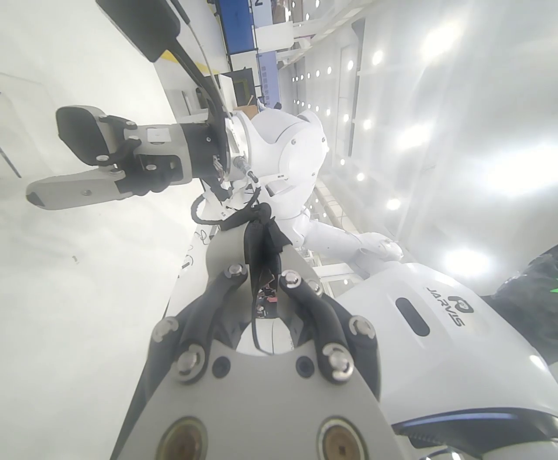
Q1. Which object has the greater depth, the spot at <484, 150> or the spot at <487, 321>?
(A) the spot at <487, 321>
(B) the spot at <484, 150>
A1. B

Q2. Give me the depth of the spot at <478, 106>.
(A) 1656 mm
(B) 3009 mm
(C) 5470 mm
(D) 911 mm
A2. B

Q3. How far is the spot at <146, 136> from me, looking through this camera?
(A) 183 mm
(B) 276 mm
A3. A

